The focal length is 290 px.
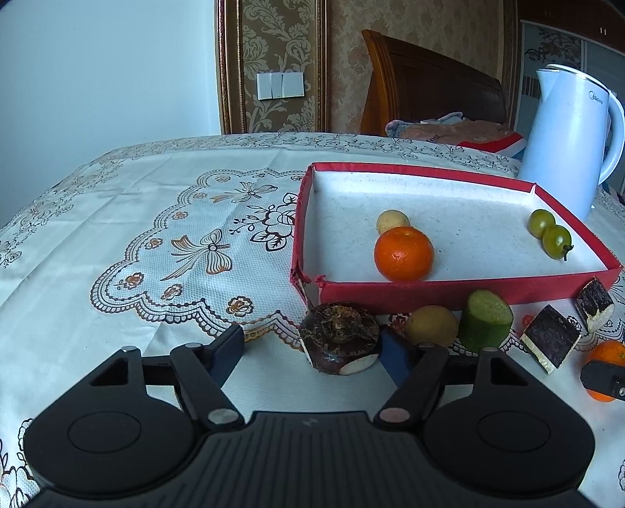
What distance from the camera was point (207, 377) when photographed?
7.6 centimetres

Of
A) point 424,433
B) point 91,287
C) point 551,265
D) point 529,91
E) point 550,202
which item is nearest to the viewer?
point 424,433

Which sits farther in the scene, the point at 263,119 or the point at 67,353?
the point at 263,119

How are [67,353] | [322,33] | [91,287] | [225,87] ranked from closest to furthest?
1. [67,353]
2. [91,287]
3. [225,87]
4. [322,33]

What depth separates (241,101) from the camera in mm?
795

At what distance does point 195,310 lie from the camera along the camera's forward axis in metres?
0.185

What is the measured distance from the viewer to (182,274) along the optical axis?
213 millimetres

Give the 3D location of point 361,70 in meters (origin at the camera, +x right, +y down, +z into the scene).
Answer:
(0.222, -0.812, 1.056)

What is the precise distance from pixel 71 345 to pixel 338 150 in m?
0.462

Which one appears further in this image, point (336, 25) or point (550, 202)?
point (336, 25)

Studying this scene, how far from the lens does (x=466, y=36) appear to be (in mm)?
1352

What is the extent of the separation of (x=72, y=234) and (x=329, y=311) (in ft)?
1.067

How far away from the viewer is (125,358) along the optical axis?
0.080 m

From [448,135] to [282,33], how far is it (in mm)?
757

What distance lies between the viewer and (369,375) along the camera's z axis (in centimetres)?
14.8

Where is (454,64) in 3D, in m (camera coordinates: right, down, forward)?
(0.882, -1.187, 1.319)

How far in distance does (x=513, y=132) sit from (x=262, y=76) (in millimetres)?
1717

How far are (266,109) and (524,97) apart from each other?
135.78 inches

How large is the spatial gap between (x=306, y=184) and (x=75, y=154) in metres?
0.874

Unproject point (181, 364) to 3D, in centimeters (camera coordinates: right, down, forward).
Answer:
(-4.0, 3.3, 8.1)

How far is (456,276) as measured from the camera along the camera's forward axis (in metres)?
0.212

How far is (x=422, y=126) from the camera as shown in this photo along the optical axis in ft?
3.483
